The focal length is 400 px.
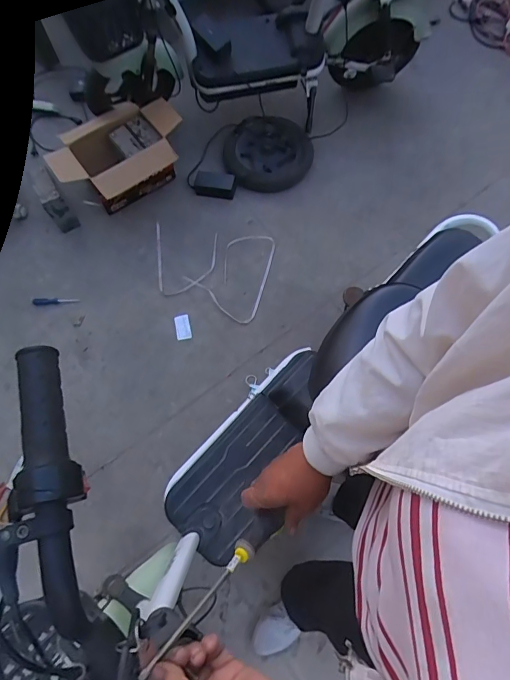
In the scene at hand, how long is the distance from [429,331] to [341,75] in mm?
1808

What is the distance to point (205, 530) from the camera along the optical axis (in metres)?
0.962

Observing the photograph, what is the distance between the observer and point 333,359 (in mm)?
716

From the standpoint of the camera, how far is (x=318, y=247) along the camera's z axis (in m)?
1.661

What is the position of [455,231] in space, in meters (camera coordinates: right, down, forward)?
(0.465, -0.250, 0.937)

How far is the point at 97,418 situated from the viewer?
1.328m

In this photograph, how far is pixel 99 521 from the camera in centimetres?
119.9

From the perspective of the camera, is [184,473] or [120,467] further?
[120,467]

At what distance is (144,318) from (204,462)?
708mm

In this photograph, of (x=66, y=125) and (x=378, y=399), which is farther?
(x=66, y=125)

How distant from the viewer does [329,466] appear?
434mm

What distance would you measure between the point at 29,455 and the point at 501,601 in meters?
0.311

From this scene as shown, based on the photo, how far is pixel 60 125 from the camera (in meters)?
1.853

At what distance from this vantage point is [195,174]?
165.0 centimetres

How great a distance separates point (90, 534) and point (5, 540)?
102.3 cm

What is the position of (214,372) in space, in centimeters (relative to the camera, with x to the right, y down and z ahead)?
(-14.5, 11.5, 144.1)

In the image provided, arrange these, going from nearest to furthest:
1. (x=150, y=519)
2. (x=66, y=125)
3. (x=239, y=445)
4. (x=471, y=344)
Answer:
(x=471, y=344)
(x=239, y=445)
(x=150, y=519)
(x=66, y=125)

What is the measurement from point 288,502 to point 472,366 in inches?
11.50

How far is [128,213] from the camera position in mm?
1675

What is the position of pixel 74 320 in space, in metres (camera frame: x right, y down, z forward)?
(-0.679, -0.075, 1.519)

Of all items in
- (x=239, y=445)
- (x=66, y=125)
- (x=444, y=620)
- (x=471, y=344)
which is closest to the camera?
(x=444, y=620)

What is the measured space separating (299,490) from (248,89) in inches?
65.71

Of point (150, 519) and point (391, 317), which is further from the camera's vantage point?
point (150, 519)
